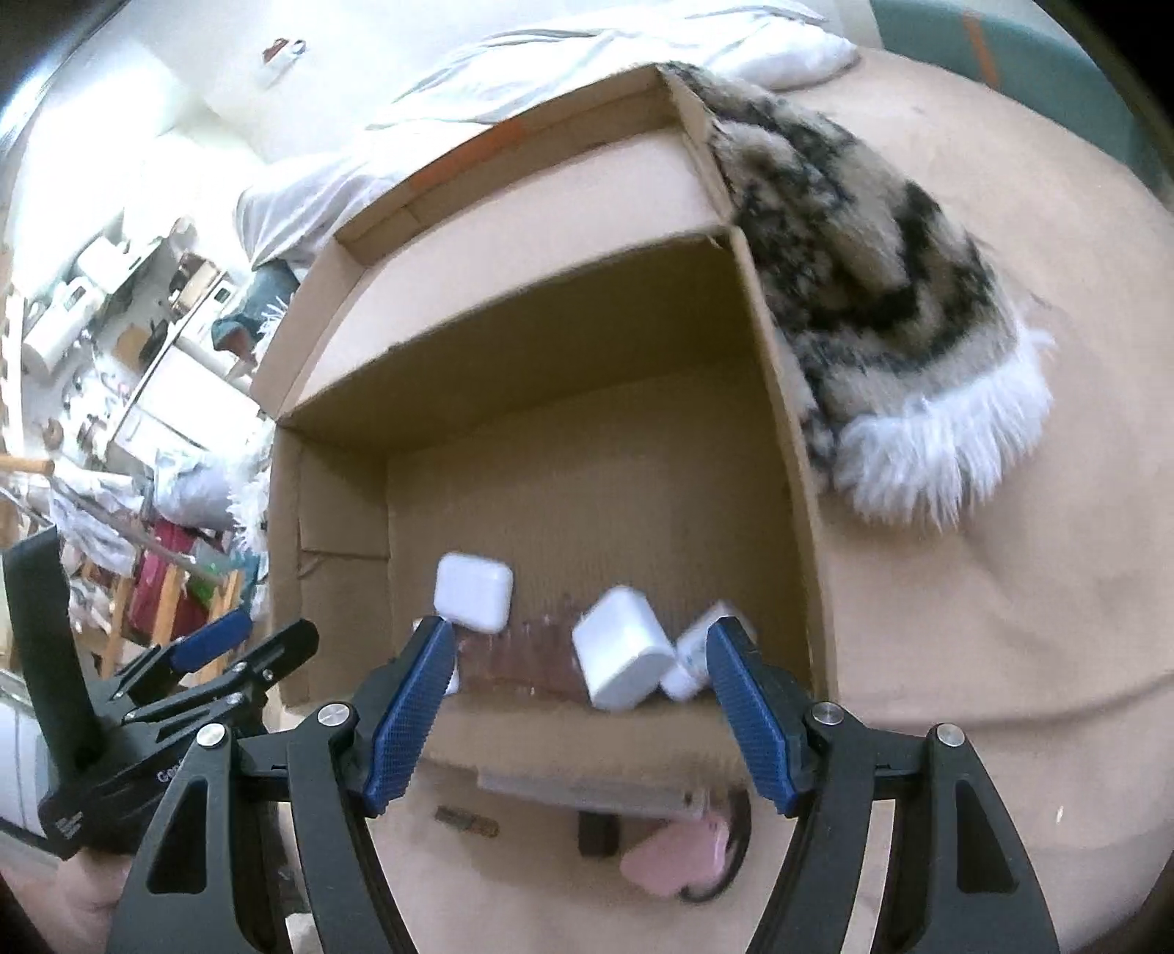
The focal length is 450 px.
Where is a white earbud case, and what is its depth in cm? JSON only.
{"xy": [473, 590], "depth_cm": 25.5}
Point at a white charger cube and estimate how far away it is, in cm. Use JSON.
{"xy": [620, 648], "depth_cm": 19.2}
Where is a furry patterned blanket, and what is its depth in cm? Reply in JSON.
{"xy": [881, 292], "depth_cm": 18.3}
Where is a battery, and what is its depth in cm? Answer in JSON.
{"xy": [467, 820], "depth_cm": 21.8}
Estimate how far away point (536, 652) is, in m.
0.245
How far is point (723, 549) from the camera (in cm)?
21.5
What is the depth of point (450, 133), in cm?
40.3
